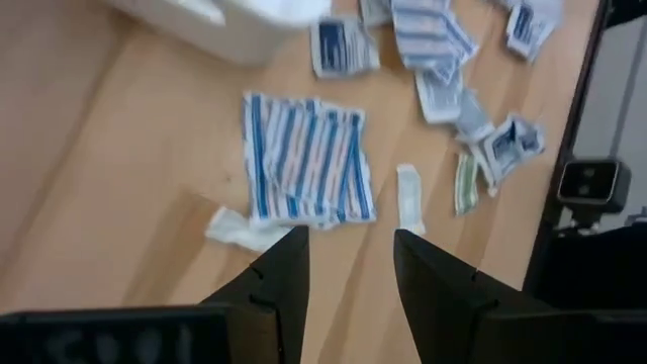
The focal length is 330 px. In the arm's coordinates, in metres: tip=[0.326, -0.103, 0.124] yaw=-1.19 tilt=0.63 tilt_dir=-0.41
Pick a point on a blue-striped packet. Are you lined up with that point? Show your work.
Blue-striped packet: at (306, 159)
Going straight down, the gripper lands at: (260, 228)
Offset right in the picture ~ 0.030 m
Offset up in the picture ~ 0.045 m
Picture right, in the arm's axes = (cos(yaw), sin(yaw)) = (cos(-1.19), sin(-1.19)) = (0.372, -0.928)
Picture up, in the arm's axes = (-sin(yaw), cos(yaw)) = (0.928, 0.372)
Move = offset right * picture right + offset up * picture up = 0.030 * (0.372, -0.928) + 0.045 * (0.928, 0.372) = (0.053, -0.011) m
Goal = tip + move = (0.326, -0.103) + (0.053, -0.011) = (0.379, -0.114) m
Length of the move = sqrt(0.053**2 + (-0.011)**2) = 0.054 m
Lined up (within 0.02 m)? 0.054 >= 0.02, so no
